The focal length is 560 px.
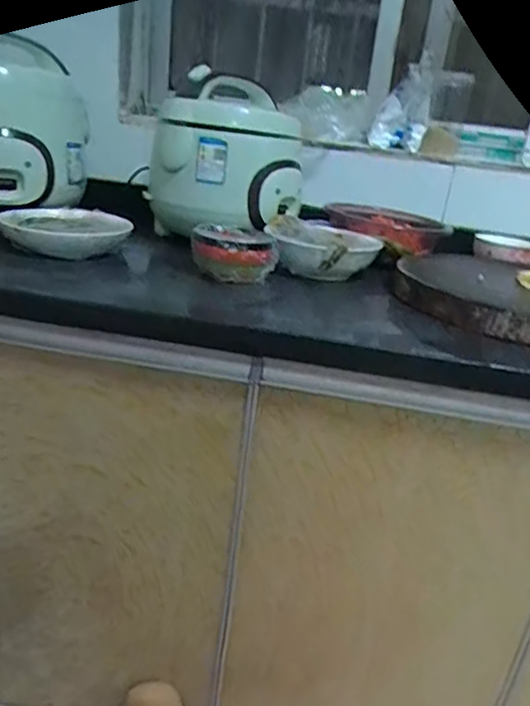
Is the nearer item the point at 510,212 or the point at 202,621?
the point at 202,621

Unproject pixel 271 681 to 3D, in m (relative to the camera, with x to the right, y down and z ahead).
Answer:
(0.010, 0.482, 0.824)

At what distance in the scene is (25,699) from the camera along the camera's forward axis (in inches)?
39.52

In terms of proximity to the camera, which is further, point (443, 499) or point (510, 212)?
point (510, 212)

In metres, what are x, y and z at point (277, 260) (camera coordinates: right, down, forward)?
(0.018, -0.129, 0.781)

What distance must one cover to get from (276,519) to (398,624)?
0.773ft

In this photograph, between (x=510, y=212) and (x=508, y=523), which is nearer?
(x=508, y=523)

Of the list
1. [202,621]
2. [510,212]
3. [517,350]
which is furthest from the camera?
[510,212]

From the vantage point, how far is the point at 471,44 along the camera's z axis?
3.817ft

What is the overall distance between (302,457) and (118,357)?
26.4 centimetres

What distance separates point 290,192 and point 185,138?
0.182 m

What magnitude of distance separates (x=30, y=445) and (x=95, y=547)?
184mm

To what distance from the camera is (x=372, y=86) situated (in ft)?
3.625

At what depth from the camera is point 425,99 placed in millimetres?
1002

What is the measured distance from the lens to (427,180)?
106.1 cm

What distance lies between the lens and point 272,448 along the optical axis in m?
0.707

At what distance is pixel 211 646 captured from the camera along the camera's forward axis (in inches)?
32.92

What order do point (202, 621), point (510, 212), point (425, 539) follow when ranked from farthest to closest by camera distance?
point (510, 212)
point (202, 621)
point (425, 539)

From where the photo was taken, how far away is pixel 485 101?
4.097 ft

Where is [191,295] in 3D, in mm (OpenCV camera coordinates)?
(-100, -77, 760)

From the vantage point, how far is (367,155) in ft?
3.472

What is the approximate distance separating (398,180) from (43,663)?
110.0 centimetres

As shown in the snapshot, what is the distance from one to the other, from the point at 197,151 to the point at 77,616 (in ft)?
2.457
